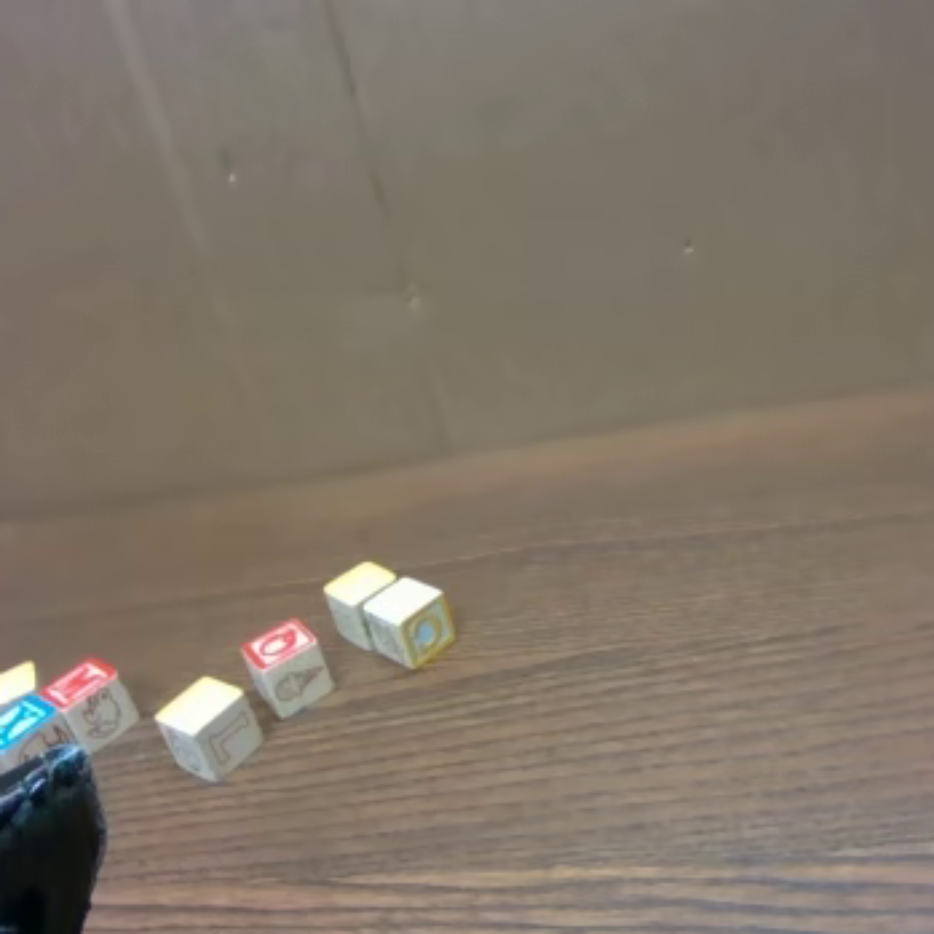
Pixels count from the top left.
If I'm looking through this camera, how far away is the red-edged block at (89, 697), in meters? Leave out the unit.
0.417
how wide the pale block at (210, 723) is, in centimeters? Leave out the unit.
4.1
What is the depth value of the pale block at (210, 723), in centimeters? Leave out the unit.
37.7
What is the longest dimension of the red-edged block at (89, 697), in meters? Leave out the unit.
0.040
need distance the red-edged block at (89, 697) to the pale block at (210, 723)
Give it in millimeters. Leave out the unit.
83
